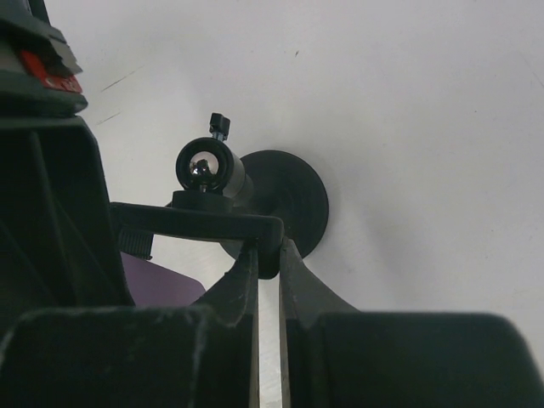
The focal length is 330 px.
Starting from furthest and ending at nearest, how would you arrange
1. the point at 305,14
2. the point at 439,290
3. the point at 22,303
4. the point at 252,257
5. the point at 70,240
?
the point at 305,14 → the point at 439,290 → the point at 252,257 → the point at 70,240 → the point at 22,303

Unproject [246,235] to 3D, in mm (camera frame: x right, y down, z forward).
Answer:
(-11, 11, 137)

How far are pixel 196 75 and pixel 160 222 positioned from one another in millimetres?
281

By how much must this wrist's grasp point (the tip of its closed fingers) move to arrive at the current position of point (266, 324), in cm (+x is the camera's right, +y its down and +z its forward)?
(-0.5, 8.9, 15.5)

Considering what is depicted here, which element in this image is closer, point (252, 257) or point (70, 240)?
point (70, 240)

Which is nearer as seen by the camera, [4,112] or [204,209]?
[4,112]

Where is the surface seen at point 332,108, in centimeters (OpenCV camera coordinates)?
(5.9, -9.8, 32.5)

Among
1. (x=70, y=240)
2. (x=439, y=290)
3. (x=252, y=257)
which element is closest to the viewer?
(x=70, y=240)

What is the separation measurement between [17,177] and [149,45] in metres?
0.39

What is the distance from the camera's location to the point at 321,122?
12.80 inches

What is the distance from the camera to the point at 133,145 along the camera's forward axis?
374 millimetres

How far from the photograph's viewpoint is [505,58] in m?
0.29

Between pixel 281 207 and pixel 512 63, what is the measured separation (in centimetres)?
24.3

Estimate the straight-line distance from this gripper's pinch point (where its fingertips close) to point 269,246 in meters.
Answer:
0.01

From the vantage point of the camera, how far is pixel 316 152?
1.053ft

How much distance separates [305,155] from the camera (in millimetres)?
323

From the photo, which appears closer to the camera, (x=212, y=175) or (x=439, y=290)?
(x=212, y=175)

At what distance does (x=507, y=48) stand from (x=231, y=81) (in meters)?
0.26

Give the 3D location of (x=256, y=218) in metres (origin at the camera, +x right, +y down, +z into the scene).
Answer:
(-0.007, 0.004, 0.140)

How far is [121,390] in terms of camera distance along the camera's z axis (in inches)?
1.16

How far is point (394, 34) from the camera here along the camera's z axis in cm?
32.3

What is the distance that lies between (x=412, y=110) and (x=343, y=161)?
0.08 m

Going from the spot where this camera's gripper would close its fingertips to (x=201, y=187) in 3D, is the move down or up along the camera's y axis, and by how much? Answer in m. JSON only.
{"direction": "up", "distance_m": 0.027}

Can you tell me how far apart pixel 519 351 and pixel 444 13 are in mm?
375

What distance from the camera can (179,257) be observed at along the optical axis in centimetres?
33.6

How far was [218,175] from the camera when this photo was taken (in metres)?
0.15

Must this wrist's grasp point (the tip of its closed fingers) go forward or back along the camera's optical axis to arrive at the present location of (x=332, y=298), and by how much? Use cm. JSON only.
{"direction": "back", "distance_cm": 6.6}
